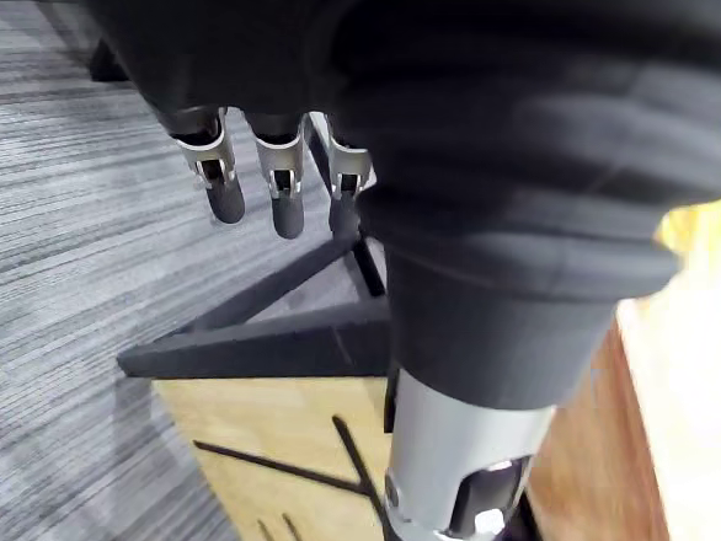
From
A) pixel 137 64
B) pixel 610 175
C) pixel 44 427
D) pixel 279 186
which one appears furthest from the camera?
pixel 44 427

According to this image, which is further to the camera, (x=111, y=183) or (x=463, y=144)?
(x=111, y=183)

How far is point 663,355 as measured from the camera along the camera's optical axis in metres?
0.184

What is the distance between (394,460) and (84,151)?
67.7cm

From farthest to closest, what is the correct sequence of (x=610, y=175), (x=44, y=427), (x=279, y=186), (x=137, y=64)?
(x=44, y=427), (x=279, y=186), (x=137, y=64), (x=610, y=175)

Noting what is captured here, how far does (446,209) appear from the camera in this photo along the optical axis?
2.07 inches

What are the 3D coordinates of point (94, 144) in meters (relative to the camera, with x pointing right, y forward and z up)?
(-0.404, 0.576, 0.191)

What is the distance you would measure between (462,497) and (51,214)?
0.650 metres

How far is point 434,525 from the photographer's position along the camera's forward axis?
74mm

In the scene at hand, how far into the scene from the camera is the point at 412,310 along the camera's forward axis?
0.203ft

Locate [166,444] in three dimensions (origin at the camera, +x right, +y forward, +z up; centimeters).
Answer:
(-29.9, 56.9, -26.9)

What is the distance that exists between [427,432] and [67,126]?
2.300ft

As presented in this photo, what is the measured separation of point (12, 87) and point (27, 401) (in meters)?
0.426

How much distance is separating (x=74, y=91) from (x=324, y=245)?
1.617ft

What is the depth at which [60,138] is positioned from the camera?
549 mm

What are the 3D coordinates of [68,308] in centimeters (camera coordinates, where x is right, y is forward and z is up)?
(-40.3, 51.7, -5.2)

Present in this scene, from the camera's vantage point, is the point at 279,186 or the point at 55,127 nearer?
the point at 279,186

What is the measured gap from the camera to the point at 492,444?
0.063 meters

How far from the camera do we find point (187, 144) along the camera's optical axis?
14.5 cm

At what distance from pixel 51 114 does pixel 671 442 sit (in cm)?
76.4

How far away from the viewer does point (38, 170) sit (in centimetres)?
52.5

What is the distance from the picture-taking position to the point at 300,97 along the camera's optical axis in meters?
0.079

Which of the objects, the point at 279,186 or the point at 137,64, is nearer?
the point at 137,64
